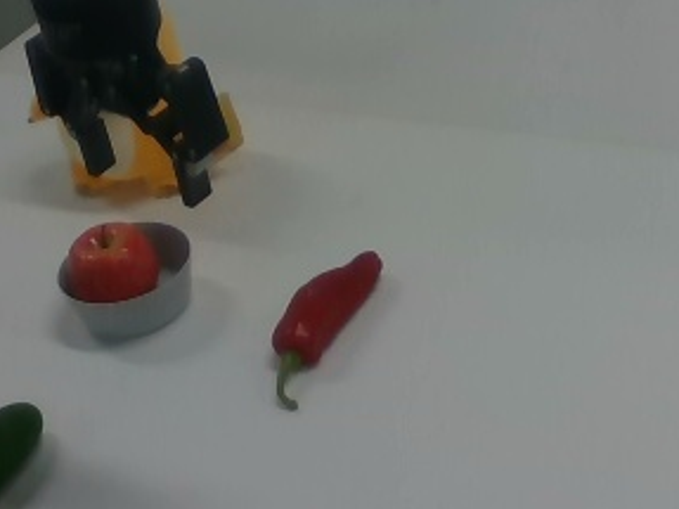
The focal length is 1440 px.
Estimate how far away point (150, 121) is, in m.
0.90
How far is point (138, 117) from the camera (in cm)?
89.8
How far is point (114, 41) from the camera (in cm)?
86.5
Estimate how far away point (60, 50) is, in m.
0.87
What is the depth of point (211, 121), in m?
0.90
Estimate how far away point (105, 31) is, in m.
0.86
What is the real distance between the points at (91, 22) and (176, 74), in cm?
5.9
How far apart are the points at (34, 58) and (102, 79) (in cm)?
6.4
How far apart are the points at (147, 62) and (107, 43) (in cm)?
3.1
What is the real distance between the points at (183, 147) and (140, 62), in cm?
6.1
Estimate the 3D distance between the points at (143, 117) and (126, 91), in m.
0.02
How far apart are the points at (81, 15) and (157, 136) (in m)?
0.09
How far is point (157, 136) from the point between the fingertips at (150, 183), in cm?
6.9
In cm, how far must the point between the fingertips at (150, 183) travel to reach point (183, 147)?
7.3
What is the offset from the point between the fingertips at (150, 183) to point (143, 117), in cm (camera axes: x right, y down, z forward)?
0.4, -4.1, -6.9
